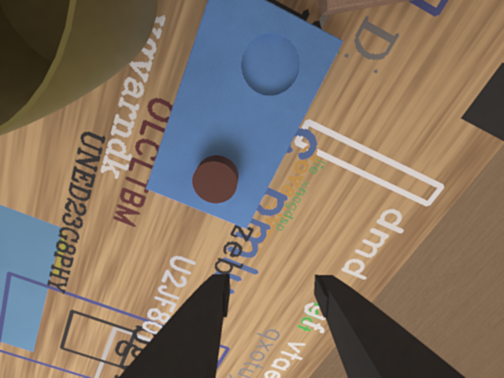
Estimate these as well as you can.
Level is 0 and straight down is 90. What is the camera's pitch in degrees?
Approx. 66°
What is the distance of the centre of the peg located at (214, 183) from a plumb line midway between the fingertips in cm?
Approx. 4 centimeters
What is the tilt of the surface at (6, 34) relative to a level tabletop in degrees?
Approx. 77°
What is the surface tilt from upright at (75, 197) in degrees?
Approx. 90°
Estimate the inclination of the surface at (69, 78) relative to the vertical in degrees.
Approx. 3°
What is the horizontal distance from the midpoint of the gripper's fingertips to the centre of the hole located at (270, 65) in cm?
Approx. 8 centimeters
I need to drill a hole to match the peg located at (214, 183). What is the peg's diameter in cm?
Approx. 3 centimeters
